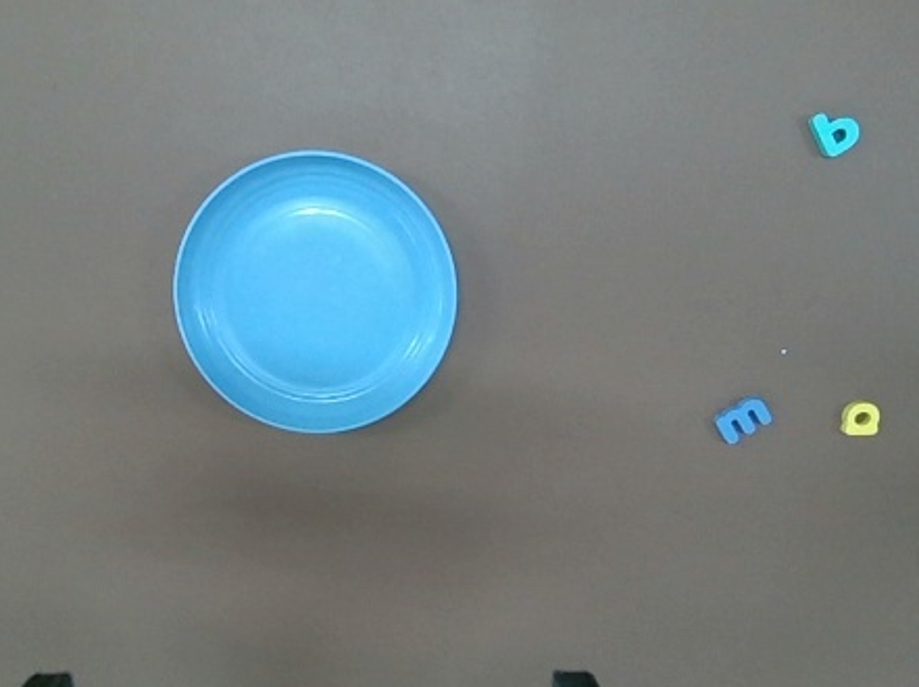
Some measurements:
From this photo, how wide is the blue plate? Measure in cm. Digits only. Answer: 19.6
Compute the depth of the blue plate in camera coordinates. Measure in cm. Digits only. Answer: 57.8
